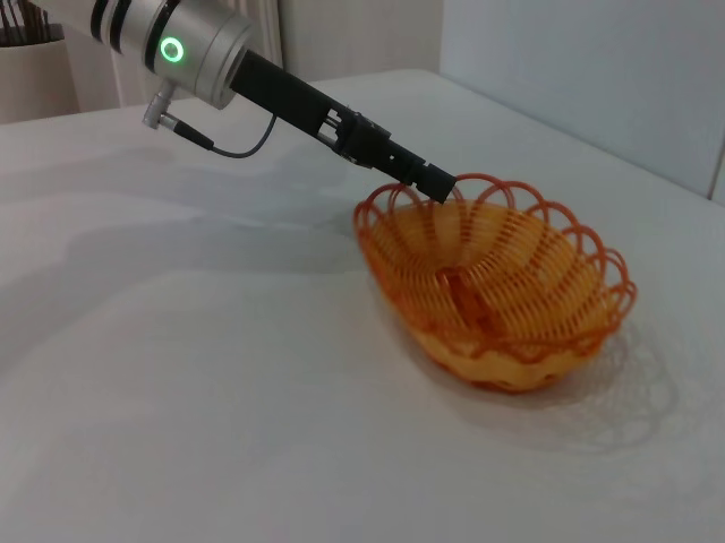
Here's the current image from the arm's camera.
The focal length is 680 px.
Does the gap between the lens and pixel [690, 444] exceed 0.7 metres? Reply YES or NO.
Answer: NO
